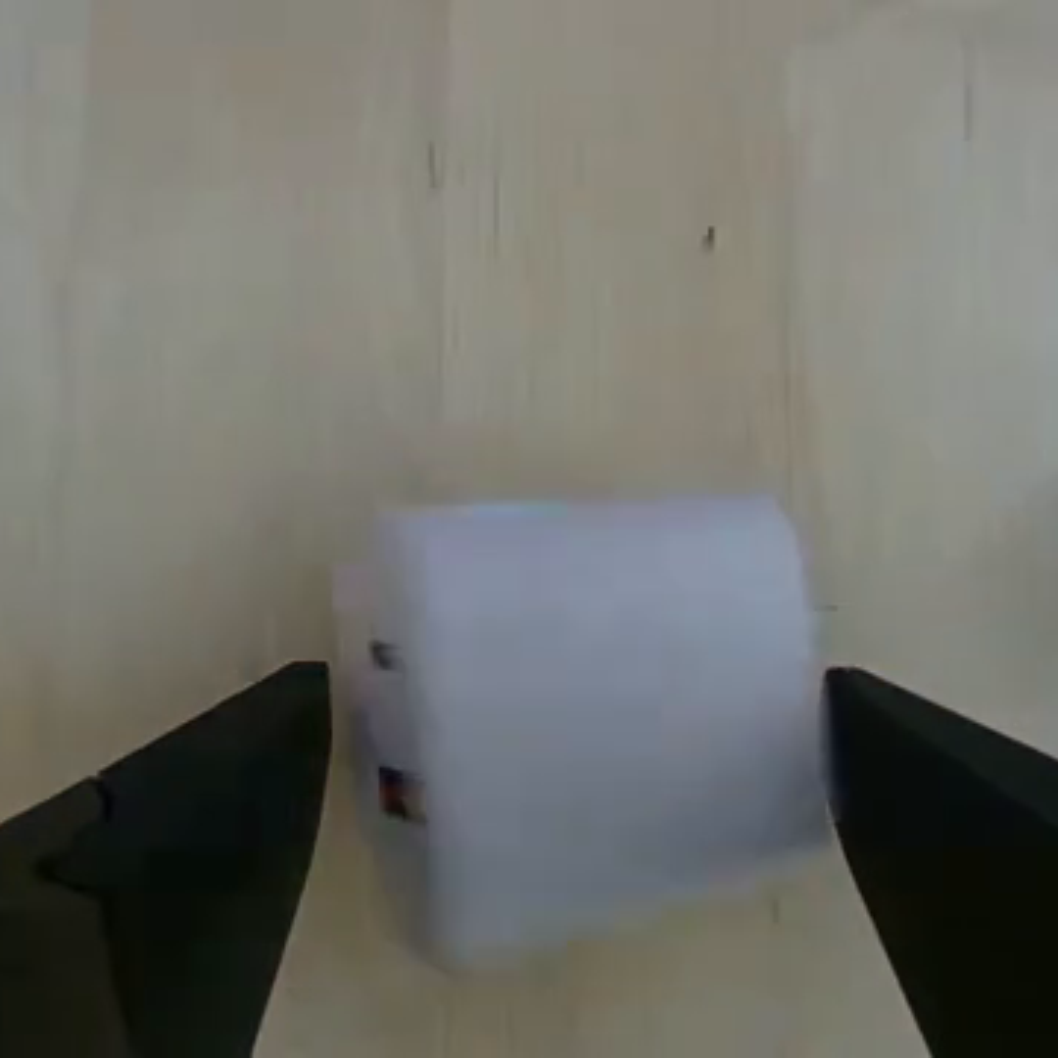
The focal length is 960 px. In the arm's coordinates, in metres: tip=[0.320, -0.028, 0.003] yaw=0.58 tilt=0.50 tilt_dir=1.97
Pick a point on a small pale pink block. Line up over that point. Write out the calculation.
Small pale pink block: at (586, 715)
Where the gripper would land: (570, 704)
Gap right in the picture ≈ -0.001 m
Gap up in the picture ≈ 0.000 m
Picture right, in the arm's axes = (cos(yaw), sin(yaw)) = (cos(0.58), sin(0.58)) = (0.836, 0.548)
Picture up, in the arm's axes = (-sin(yaw), cos(yaw)) = (-0.548, 0.836)
Move = gap right * picture right + gap up * picture up = -0.001 * (0.836, 0.548) + 0.000 * (-0.548, 0.836) = (-0.001, -0.001) m
Target = tip + move = (0.320, -0.028) + (-0.001, -0.001) = (0.319, -0.029) m
Distance to move = sqrt((-0.001)^2 + (-0.001)^2) = 0.001 m
Lined up before moving (within 0.02 m)? 0.001 < 0.02, so yes
